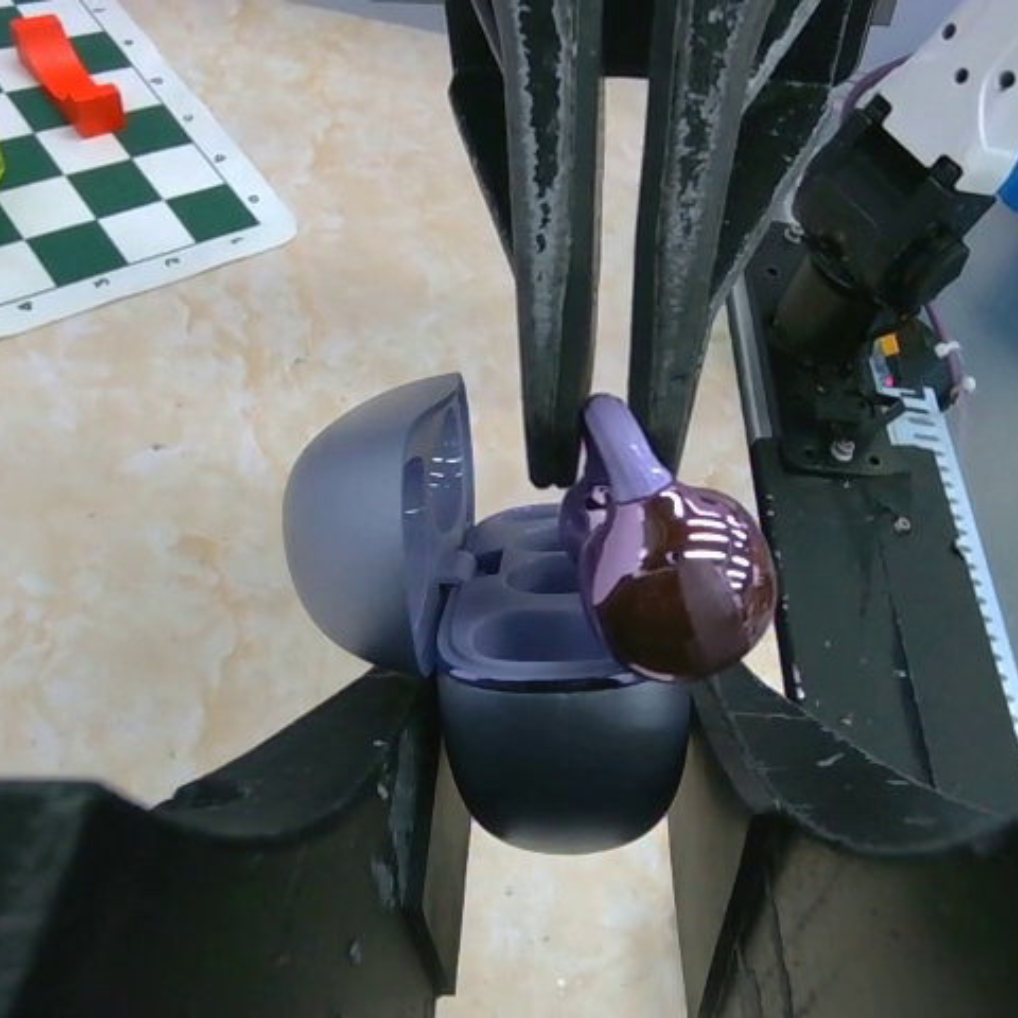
<question>For a person standing where the camera is and facing the same way, which hand, left or right, is nearer to the lilac earbud seen at [667, 546]?</question>
<answer>Right.</answer>
<question>With sorted(objs, key=lambda o: -o.x), would the lilac earbud seen at [667, 546] appear after or before a detection at the image's centre column?</question>
<answer>Before.</answer>
